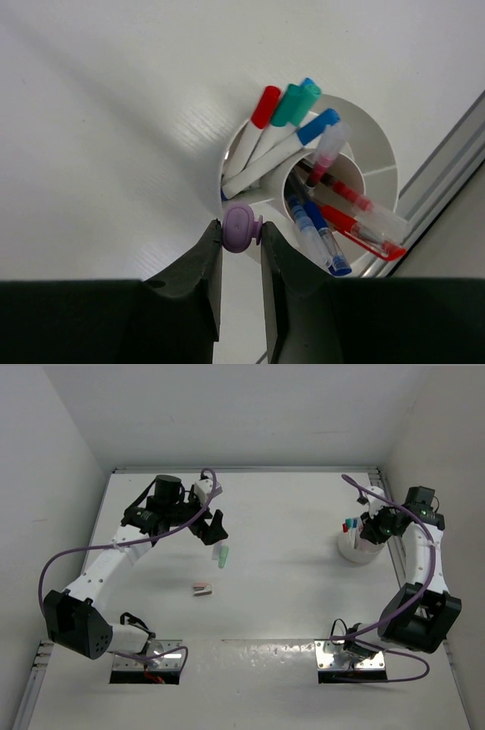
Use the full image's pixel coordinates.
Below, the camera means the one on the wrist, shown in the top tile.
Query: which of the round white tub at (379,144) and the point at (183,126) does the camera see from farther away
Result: point at (183,126)
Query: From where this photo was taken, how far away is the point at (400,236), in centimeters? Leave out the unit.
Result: 18.6
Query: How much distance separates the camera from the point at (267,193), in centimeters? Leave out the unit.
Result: 23.2
